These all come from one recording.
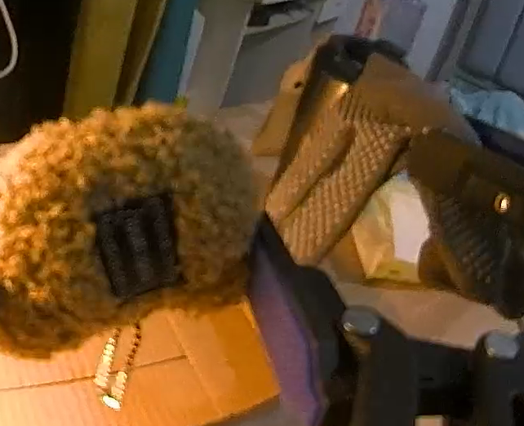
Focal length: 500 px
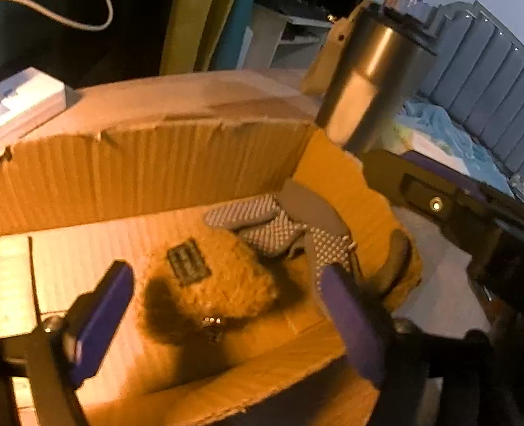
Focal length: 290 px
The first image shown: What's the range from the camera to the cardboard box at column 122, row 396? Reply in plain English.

Roughly 11.0 inches.

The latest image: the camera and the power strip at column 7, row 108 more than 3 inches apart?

yes

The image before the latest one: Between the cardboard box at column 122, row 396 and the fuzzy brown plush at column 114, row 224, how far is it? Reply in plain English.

My estimate is 8.7 inches.

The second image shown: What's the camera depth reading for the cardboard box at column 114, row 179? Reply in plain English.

Somewhere near 5.8 inches.

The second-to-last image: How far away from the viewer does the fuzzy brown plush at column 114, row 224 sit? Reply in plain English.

About 3.6 inches from the camera.

